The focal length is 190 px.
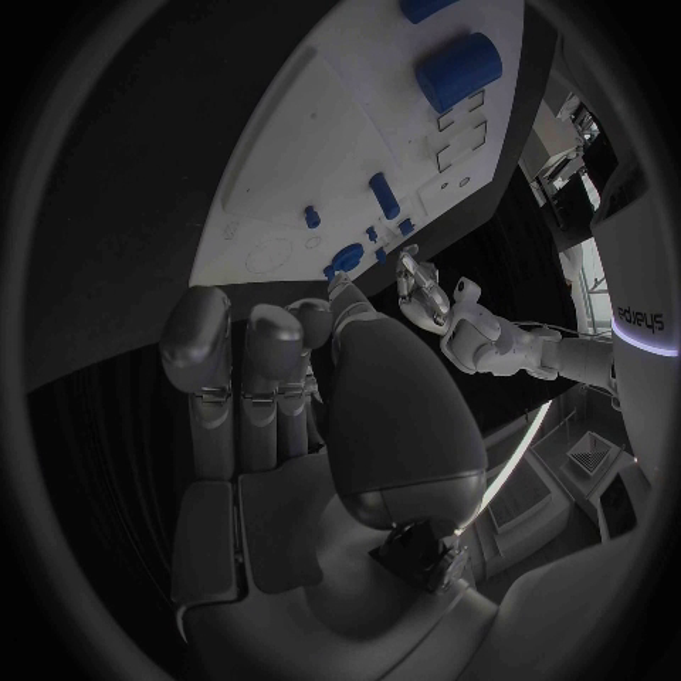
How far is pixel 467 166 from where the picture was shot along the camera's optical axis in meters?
0.193

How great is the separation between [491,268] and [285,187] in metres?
1.713

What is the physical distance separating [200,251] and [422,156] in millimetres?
251

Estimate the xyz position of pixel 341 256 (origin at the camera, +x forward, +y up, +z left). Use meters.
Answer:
(0.307, 0.112, -0.008)

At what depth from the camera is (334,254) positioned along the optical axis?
1.012 ft

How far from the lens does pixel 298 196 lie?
0.142 metres

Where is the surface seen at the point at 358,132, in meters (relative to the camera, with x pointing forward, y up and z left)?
(0.107, 0.121, -0.016)

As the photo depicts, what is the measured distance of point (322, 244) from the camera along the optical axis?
26.3cm

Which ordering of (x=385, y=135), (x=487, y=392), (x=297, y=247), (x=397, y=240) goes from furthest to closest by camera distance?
(x=487, y=392) → (x=397, y=240) → (x=297, y=247) → (x=385, y=135)

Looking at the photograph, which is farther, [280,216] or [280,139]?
[280,216]

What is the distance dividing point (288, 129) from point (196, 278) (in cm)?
16.3

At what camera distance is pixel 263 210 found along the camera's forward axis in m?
0.135

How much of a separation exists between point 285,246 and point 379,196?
0.121 meters

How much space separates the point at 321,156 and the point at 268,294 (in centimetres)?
23.8

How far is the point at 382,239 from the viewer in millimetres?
339

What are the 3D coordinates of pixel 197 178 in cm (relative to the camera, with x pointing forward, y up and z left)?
(9.5, 9.2, 9.9)

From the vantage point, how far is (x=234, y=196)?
0.108 meters

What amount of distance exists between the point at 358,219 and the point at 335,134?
14.5 centimetres

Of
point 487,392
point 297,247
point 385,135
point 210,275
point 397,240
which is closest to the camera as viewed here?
point 385,135

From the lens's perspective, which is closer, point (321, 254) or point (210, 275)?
point (210, 275)

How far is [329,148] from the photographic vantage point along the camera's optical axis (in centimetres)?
11.1

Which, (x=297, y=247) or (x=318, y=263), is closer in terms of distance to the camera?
(x=297, y=247)

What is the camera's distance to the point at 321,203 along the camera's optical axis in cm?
16.3
